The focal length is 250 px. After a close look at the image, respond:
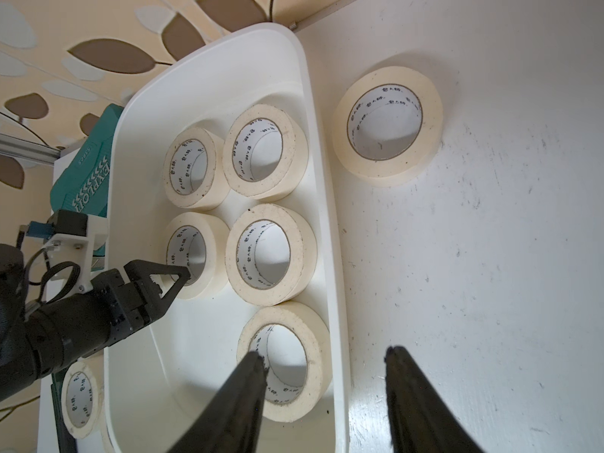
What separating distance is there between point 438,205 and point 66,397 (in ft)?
2.197

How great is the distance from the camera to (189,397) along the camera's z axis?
0.386 m

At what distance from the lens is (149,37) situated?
0.404 metres

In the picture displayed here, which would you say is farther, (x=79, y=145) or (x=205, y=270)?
(x=79, y=145)

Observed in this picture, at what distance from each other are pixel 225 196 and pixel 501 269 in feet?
1.171

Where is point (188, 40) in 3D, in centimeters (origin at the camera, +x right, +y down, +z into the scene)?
(-18.0, -27.8, 41.4)

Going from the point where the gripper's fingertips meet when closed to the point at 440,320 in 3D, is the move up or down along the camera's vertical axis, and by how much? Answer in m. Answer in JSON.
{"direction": "down", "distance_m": 0.042}

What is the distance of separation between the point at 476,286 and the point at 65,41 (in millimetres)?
637

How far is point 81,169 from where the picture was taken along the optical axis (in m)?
0.492

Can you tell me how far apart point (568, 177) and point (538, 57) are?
0.383 feet

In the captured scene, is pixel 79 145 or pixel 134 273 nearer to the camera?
pixel 134 273

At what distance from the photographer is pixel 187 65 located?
33.3 cm

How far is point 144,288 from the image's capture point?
29.5cm

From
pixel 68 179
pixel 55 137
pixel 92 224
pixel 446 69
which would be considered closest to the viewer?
pixel 446 69

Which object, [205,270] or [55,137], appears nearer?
[205,270]

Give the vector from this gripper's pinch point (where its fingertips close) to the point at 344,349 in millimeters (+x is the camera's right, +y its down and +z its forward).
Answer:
(32, 51, 126)

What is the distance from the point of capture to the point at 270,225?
34.9cm

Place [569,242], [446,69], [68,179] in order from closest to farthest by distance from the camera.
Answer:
1. [569,242]
2. [446,69]
3. [68,179]

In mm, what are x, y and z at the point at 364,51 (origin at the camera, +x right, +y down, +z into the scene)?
(81, -209, 318)

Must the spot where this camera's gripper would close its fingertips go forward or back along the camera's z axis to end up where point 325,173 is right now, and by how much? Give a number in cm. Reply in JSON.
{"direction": "forward", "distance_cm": 13.5}

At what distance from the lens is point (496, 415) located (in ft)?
0.748

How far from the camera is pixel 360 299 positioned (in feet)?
0.960

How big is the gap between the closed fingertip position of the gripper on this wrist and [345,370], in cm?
13.7

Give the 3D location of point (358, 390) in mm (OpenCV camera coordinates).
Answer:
(65, 172, 284)

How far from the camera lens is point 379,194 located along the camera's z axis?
11.54 inches

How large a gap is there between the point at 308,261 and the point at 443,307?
0.150m

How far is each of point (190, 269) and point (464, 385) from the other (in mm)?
367
